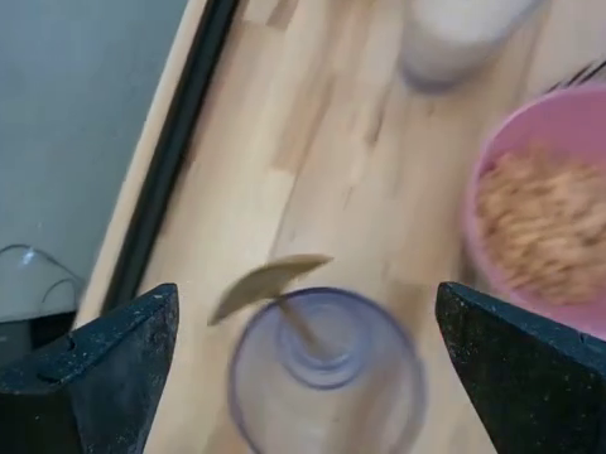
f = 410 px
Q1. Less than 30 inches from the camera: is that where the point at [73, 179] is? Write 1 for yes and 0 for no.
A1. 0

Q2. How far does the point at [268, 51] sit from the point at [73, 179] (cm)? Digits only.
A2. 107.3

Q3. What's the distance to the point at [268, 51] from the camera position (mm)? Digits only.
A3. 350

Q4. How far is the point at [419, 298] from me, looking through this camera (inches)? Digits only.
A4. 12.7

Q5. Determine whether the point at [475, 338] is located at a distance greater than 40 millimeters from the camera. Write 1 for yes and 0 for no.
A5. 1

